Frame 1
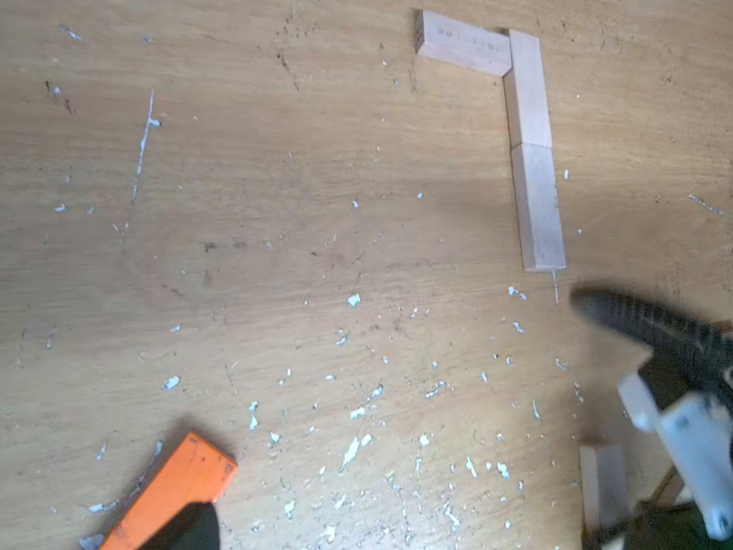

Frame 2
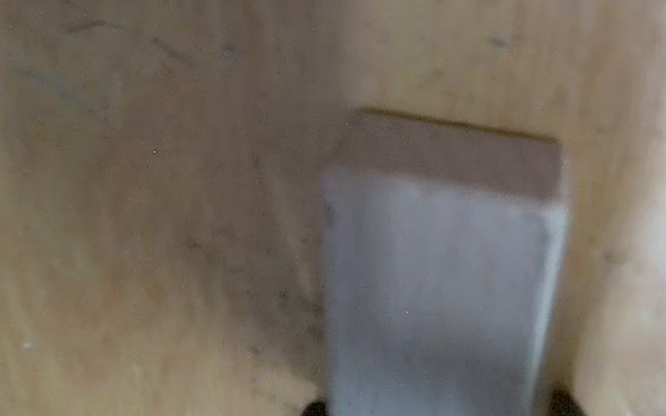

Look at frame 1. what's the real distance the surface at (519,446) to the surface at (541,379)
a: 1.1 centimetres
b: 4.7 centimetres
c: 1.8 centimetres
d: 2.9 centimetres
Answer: b
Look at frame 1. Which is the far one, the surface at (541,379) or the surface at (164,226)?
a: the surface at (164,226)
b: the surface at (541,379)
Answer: b
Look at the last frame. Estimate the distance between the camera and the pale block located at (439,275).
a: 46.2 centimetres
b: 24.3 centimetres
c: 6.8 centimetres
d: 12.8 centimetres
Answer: c
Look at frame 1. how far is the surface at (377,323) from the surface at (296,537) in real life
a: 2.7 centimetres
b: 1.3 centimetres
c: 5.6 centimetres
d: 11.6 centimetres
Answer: d
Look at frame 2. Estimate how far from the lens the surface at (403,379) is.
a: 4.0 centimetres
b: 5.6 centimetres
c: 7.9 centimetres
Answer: c
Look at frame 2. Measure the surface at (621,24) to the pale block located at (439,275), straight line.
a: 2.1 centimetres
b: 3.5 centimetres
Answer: b
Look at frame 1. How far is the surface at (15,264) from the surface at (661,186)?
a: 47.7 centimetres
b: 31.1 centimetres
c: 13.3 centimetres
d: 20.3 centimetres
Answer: a
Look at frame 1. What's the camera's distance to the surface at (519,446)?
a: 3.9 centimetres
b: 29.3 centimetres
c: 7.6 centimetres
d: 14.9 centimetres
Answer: b
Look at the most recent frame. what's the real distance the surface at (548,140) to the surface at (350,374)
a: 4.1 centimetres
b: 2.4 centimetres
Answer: a
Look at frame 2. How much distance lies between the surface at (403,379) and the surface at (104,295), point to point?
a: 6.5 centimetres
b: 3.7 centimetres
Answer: a
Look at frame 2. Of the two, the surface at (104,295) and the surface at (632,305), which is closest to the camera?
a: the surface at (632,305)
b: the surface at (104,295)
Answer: a
